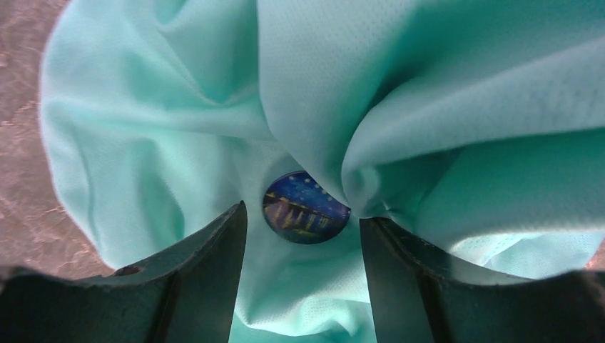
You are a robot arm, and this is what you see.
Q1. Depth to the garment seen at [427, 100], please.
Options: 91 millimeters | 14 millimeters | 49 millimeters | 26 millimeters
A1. 91 millimeters

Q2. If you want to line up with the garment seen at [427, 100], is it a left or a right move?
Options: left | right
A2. right

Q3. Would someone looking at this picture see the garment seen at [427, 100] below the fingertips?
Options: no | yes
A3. no

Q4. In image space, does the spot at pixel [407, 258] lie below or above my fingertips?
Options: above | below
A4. below

